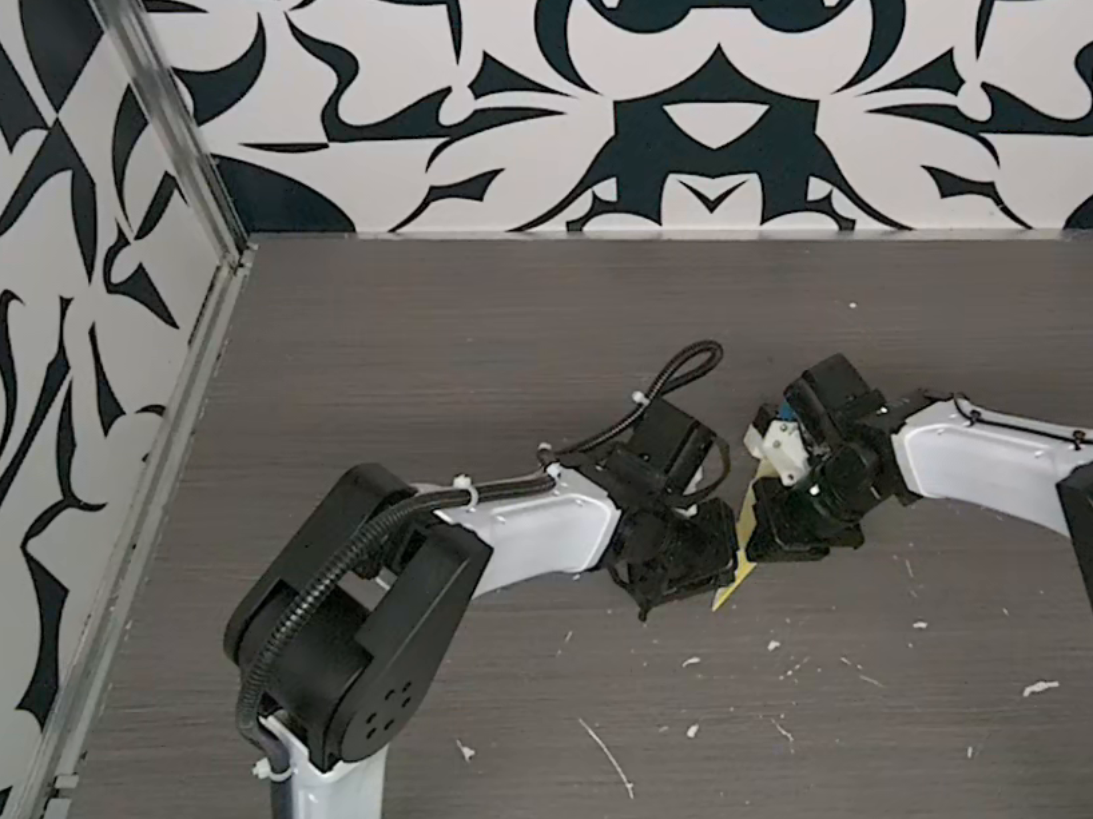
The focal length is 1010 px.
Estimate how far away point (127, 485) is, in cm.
107.5
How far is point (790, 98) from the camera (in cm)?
114.5
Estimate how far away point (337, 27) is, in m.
1.062
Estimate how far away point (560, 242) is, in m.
1.273
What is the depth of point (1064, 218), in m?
1.284
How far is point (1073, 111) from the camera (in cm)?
116.7
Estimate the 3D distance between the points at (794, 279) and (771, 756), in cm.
59.5
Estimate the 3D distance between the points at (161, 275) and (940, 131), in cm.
90.1
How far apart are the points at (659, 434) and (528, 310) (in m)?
0.503
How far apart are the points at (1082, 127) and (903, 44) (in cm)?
24.8
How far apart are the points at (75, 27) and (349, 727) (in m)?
0.852
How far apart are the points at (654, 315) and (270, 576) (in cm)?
79.2
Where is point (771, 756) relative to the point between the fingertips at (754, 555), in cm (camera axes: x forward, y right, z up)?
-11.6, 0.5, -14.6
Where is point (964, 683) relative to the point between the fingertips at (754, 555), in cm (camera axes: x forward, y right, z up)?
-7.9, 17.8, -9.6
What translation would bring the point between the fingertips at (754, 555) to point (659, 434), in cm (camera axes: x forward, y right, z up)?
-17.9, -8.9, 13.2
